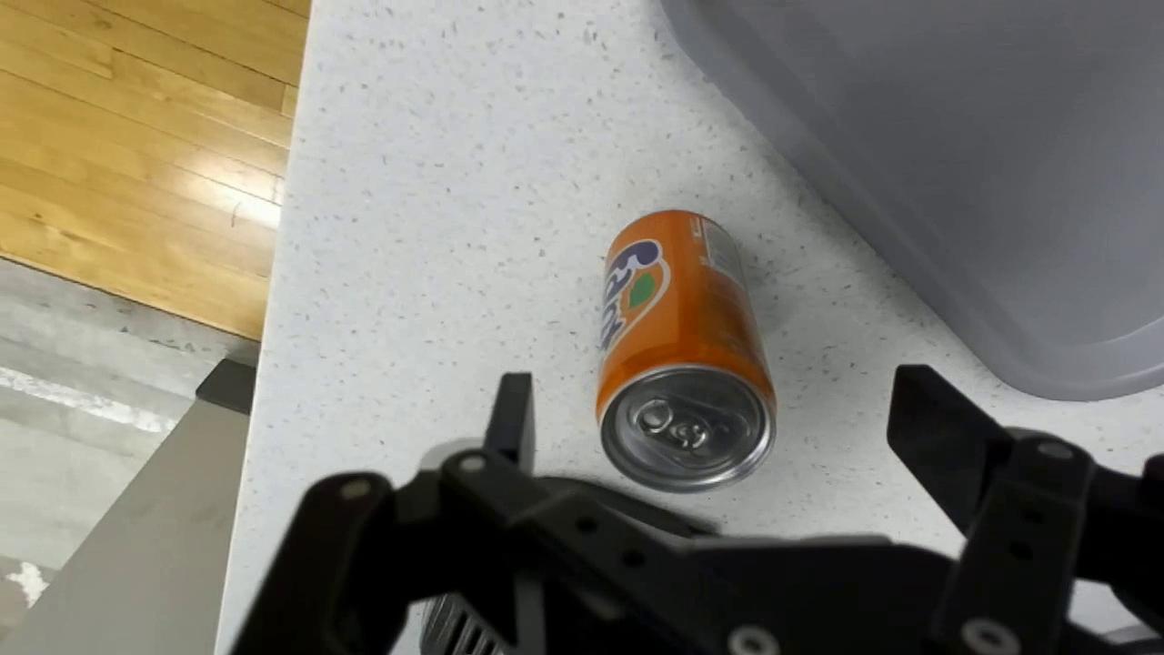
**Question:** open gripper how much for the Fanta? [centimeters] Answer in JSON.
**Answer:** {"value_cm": 5.3}

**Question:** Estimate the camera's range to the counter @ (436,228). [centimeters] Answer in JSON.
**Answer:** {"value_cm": 28.5}

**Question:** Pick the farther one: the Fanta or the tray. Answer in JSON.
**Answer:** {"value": "tray"}

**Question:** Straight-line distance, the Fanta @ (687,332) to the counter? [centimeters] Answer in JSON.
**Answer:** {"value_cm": 13.5}

